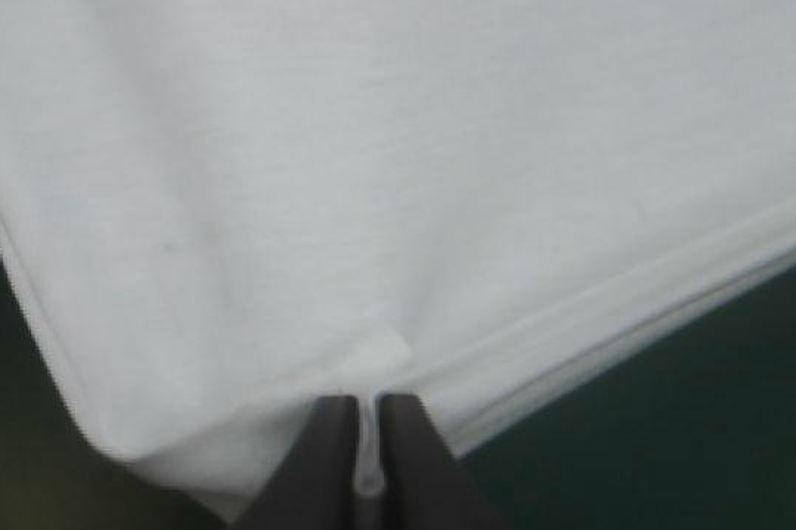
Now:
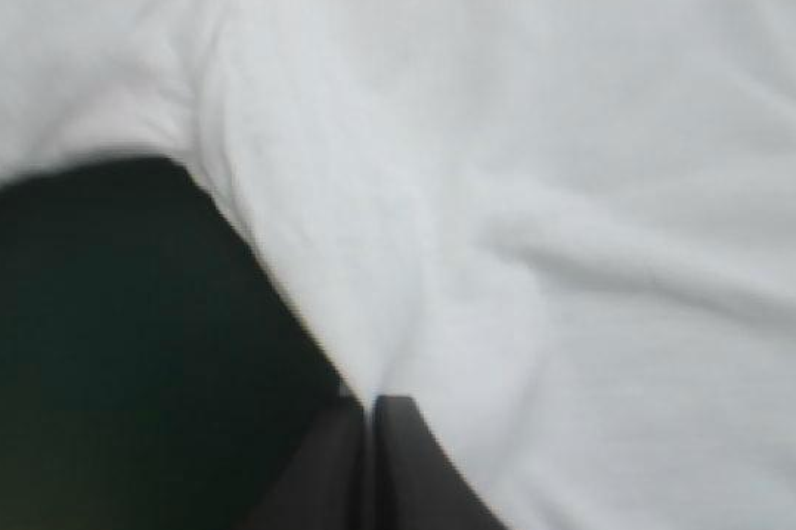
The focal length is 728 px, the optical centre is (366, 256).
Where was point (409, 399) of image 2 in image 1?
moved
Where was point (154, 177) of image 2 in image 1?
out of view
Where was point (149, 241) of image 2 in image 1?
out of view
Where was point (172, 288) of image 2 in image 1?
out of view
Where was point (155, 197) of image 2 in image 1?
out of view
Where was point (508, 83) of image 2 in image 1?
out of view
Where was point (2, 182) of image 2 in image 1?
out of view
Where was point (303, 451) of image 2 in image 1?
on the gripper
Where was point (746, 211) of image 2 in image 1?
out of view
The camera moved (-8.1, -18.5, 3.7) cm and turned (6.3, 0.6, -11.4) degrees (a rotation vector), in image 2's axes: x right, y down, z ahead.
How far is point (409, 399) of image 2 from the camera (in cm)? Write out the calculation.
Match in image 1: it moved, so can't triangulate
Estimated depth: about 11.2 cm
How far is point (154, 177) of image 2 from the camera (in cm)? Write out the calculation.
Match in image 1: out of view, so can't triangulate
Estimated depth: about 17.9 cm
